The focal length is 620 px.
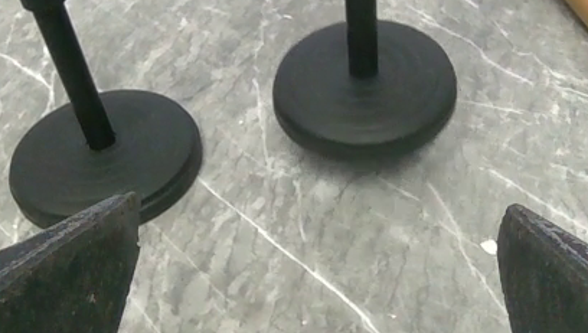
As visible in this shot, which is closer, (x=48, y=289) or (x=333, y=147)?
(x=48, y=289)

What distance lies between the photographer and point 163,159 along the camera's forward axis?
37.9cm

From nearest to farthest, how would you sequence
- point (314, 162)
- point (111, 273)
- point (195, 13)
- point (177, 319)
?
point (111, 273) → point (177, 319) → point (314, 162) → point (195, 13)

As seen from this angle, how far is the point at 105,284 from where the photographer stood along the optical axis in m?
0.133

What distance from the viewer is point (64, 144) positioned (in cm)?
39.2

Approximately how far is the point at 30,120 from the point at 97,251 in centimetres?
34.4

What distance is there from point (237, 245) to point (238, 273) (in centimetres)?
1.8

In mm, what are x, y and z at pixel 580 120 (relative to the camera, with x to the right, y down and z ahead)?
(190, -30, 398)

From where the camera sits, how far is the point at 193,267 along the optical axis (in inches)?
13.46

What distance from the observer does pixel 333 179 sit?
0.378 meters

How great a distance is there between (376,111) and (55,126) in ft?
0.672

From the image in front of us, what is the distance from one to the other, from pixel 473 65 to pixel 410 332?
222 millimetres

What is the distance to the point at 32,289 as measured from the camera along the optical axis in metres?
0.102

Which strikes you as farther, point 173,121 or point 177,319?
point 173,121

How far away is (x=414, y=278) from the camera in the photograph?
32.5 centimetres

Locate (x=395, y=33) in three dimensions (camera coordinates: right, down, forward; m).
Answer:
(0.065, -0.084, 0.388)

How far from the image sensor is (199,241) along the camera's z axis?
13.93 inches

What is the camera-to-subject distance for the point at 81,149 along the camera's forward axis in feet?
1.270

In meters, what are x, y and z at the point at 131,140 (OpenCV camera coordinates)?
(-0.098, -0.016, 0.390)

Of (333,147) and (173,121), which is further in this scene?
(173,121)

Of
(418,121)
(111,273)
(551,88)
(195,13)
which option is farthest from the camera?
(195,13)

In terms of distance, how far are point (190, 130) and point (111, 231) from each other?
26.7 cm

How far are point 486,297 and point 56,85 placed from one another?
33.4 centimetres
